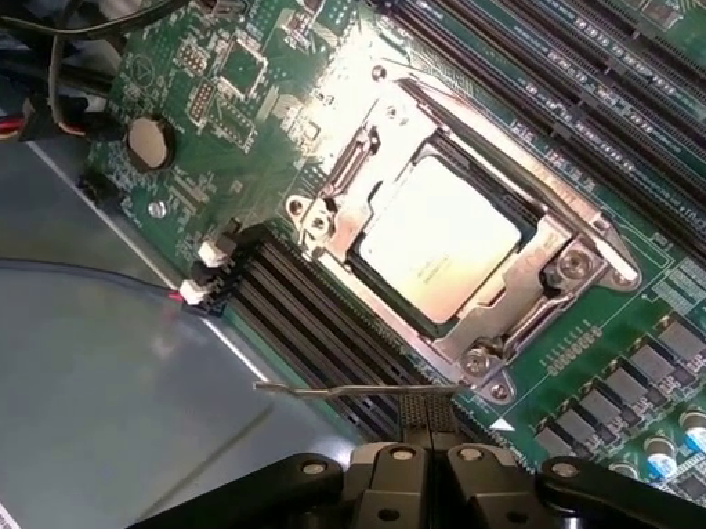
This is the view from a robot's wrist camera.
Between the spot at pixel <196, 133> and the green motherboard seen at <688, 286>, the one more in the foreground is the green motherboard seen at <688, 286>.
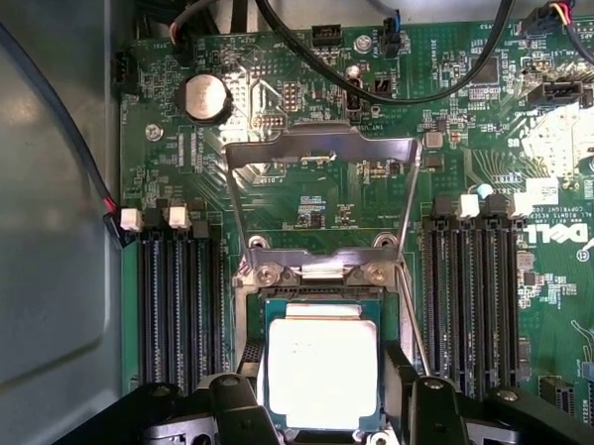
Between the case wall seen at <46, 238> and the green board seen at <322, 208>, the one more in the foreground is the case wall.
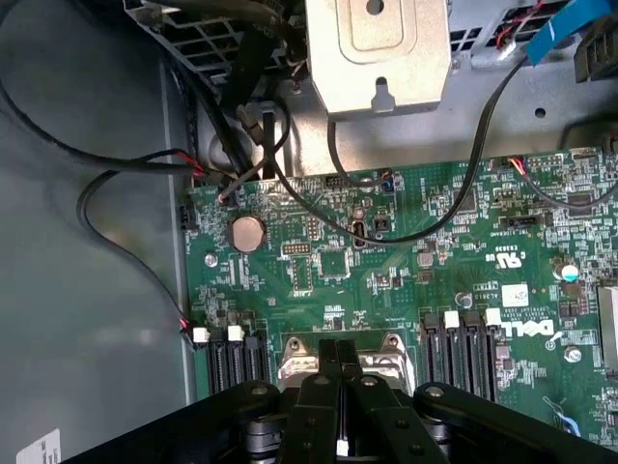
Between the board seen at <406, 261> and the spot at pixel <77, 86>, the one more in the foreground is the spot at pixel <77, 86>.
